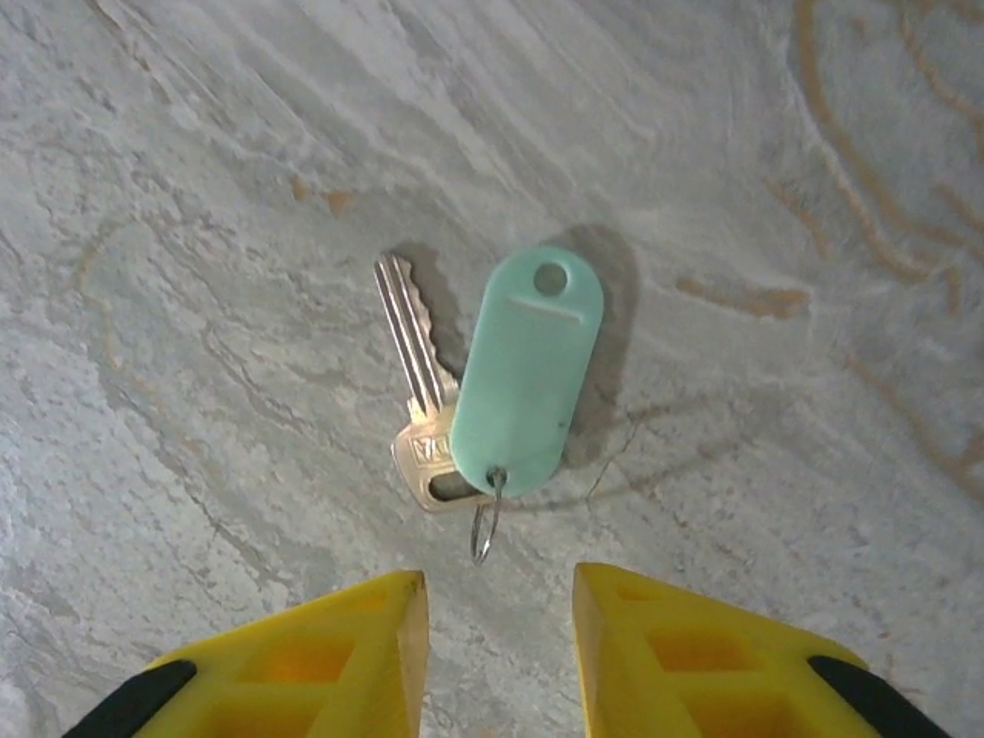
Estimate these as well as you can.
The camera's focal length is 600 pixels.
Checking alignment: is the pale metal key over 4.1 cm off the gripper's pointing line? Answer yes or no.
No

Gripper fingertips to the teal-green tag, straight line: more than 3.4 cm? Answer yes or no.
Yes

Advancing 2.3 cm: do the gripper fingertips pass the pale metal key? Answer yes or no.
No

